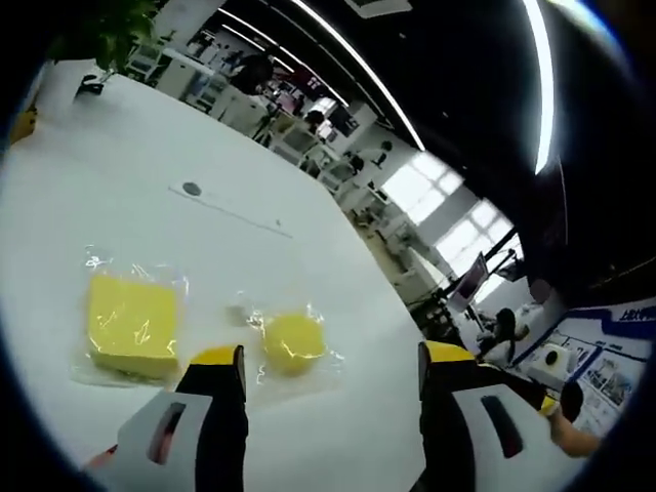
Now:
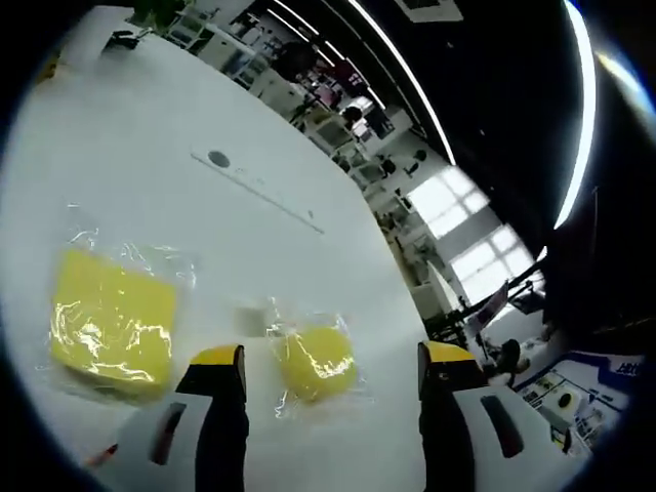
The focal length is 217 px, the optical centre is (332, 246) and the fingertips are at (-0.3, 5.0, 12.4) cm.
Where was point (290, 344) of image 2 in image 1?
[266, 330]
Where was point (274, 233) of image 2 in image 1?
[247, 244]
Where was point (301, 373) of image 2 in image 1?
[278, 352]
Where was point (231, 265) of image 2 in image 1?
[214, 273]
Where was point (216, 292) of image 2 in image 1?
[206, 295]
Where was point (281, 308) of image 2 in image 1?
[258, 303]
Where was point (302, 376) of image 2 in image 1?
[279, 354]
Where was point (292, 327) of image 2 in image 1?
[268, 317]
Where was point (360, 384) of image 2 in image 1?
[336, 361]
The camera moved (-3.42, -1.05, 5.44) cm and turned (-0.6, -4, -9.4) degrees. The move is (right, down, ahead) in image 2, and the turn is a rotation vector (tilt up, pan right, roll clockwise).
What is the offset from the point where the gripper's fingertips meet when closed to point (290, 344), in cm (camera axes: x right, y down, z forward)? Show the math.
In image 1: (266, 330)
Lens distortion: too large to triangulate
Depth by eye ~ 18.3 cm
Right of the camera ~ -3.8 cm
Down from the camera ~ 9.1 cm
From the fingertips = (right, down, depth) - fingertips = (-3.8, 9.1, 18.3) - (-0.3, 5.0, 12.4) = (-3.5, 4.1, 5.9) cm
Would the fingertips close on that exact spot? no
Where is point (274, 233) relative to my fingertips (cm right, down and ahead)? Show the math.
In image 1: (247, 244)
Lens distortion: small
Without the rotation = (247, 244) rotated by (0.6, 4, 9.4) degrees = (266, 230)
Shift in x = 266 - 274 = -8 px, too small to triangulate
Depth by eye ~ 30.9 cm
Right of the camera ~ -8.5 cm
Down from the camera ~ -1.9 cm
From the fingertips = (right, down, depth) - fingertips = (-8.5, -1.9, 30.9) - (-0.3, 5.0, 12.4) = (-8.2, -6.9, 18.5) cm
Would the fingertips close on that exact spot? no
